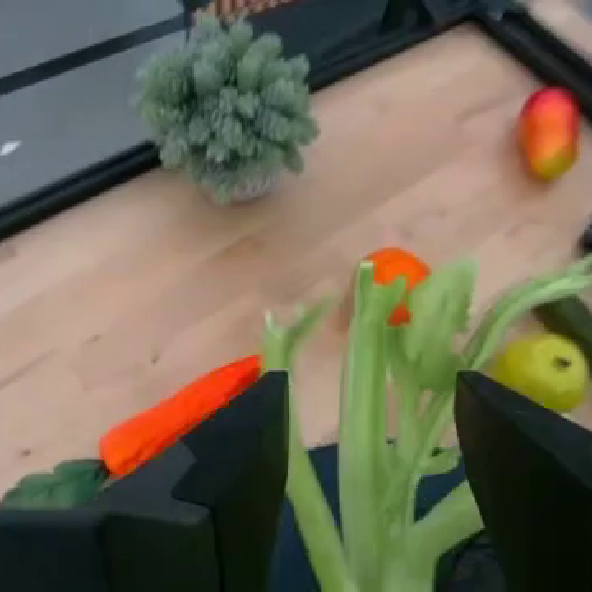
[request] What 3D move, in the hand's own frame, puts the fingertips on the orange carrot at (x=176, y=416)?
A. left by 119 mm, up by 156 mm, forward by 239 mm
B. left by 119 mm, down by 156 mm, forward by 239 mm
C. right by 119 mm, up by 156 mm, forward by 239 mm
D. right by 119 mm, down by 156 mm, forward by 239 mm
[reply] B
